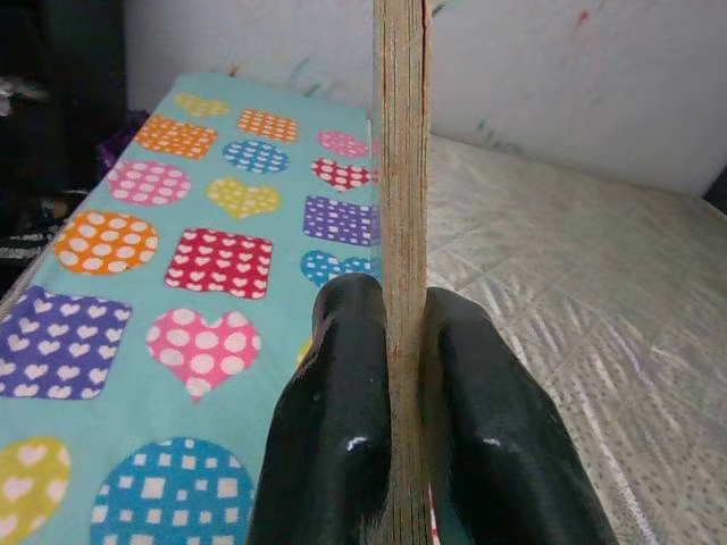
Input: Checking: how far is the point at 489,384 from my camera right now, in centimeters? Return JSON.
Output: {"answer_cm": 6.4}
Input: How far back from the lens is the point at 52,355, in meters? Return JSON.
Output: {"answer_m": 0.457}
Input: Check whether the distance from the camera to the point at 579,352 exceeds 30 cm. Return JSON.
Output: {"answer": true}
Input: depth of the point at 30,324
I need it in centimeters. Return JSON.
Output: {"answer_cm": 47.7}
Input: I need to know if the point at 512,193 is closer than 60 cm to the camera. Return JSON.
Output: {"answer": false}
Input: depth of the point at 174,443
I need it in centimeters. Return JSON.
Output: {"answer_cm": 42.2}
